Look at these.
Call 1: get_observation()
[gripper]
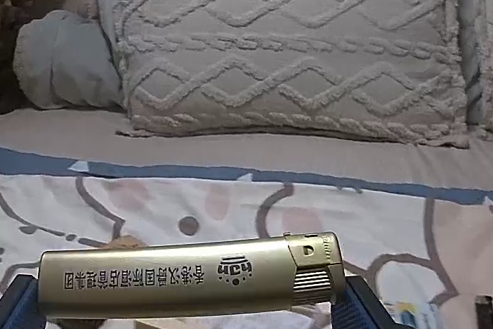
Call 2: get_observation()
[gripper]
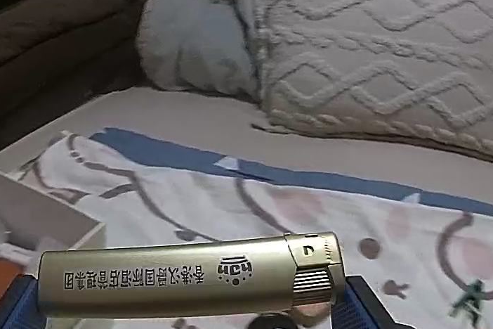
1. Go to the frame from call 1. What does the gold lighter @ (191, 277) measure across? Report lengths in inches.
0.7 inches
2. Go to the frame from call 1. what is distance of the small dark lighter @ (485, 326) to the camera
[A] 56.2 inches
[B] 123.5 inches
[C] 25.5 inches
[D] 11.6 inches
[D]
